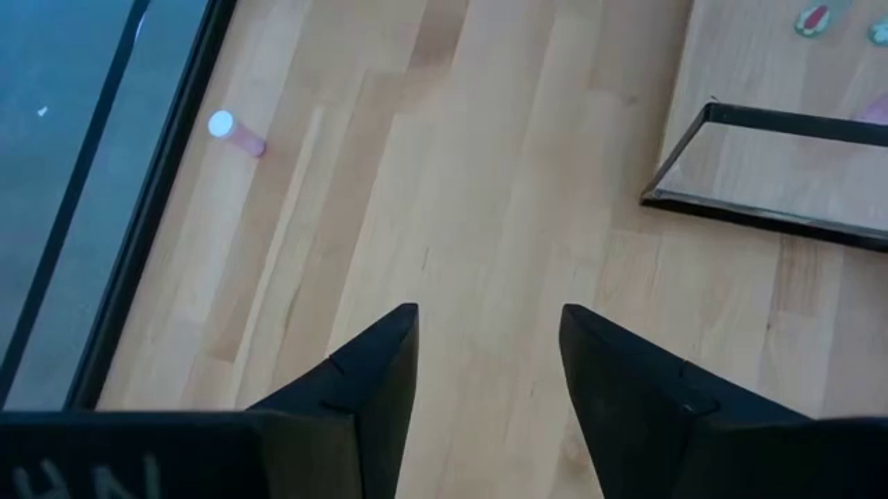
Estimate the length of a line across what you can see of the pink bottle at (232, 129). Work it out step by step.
Actual size ≈ 6.2 cm
Edges: (212, 119), (265, 146)
Size in the image = sqrt((265 - 212)^2 + (146 - 119)^2) = 59 px
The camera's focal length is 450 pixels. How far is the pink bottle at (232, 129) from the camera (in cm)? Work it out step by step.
Depth = focal length * actual size / size in the image = 450 * 6.2 / 59 = 47.3 cm
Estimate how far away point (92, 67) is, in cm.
170.1
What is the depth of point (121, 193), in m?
1.57
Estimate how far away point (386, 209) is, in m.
0.46
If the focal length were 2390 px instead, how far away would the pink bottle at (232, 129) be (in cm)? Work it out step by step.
Depth = focal length * actual size / size in the image = 2390 * 6.2 / 59 = 251.2 cm
